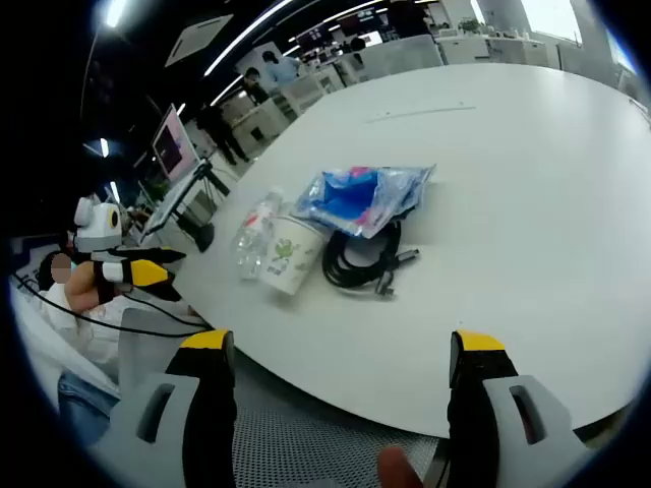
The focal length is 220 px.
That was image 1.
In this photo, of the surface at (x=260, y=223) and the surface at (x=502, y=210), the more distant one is the surface at (x=260, y=223).
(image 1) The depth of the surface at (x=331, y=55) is 260.5 cm.
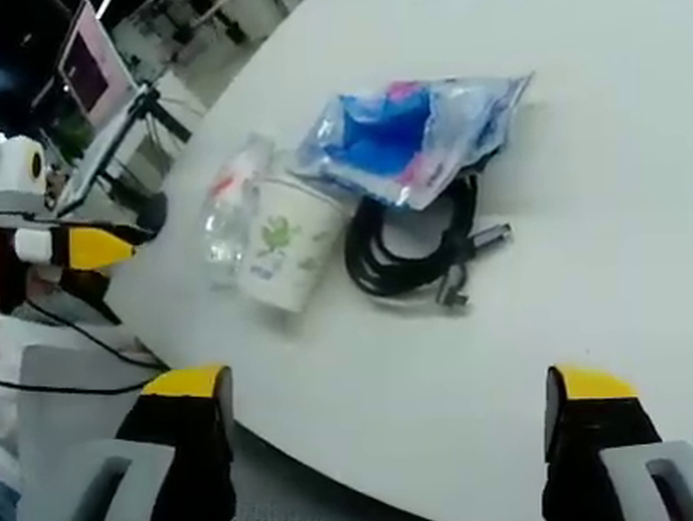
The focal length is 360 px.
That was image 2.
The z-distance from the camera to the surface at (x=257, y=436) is 24.0 cm.
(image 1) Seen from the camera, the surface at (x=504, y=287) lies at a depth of 15.4 cm.
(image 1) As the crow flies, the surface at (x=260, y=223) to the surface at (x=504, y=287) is 33.3 cm.
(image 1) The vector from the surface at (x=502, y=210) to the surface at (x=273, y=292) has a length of 31.8 cm.
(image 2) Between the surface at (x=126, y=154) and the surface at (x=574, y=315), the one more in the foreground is the surface at (x=574, y=315).
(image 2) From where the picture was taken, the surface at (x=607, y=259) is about 16.1 cm away.
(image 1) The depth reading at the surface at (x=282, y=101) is 315.2 cm.
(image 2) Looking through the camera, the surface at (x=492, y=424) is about 16.2 cm away.
